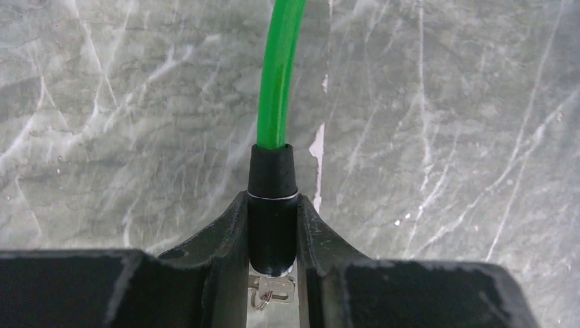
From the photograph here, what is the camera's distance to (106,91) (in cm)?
13.6

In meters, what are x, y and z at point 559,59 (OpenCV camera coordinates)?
(0.246, -0.096, 0.266)

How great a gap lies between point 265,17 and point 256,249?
12.0 cm

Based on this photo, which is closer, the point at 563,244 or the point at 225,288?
the point at 225,288

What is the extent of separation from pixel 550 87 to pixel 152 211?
13.53 inches

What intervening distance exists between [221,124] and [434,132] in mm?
158

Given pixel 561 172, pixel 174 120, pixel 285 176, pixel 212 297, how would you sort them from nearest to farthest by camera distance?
pixel 212 297 → pixel 285 176 → pixel 174 120 → pixel 561 172

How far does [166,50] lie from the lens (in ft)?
0.47

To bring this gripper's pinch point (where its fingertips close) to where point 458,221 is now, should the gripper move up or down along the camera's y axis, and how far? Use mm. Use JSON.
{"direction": "down", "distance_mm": 30}

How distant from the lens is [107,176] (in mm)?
142

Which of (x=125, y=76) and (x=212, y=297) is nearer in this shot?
(x=212, y=297)

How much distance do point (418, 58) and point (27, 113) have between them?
0.731ft

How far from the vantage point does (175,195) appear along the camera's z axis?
0.15 meters

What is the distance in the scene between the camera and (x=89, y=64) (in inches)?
5.18

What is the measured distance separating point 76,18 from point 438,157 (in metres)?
0.24

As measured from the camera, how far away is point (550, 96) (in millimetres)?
269

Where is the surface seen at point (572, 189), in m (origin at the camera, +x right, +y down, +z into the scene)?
(0.302, 0.025, 0.312)

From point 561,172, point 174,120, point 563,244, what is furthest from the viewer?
point 563,244

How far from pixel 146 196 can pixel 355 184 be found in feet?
0.42

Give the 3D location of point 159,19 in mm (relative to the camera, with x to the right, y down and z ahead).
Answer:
(-62, -70, 139)

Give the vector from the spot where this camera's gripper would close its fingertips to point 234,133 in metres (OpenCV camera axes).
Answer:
(-0.024, -0.035, 0.013)

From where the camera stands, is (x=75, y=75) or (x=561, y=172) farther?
(x=561, y=172)

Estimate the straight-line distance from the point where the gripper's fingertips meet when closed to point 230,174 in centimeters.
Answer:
3.3

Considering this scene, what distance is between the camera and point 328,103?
182 mm

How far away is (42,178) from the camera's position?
5.18 inches

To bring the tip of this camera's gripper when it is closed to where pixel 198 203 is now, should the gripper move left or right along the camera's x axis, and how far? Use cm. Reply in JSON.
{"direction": "left", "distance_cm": 4.3}

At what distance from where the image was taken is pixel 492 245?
0.895 ft
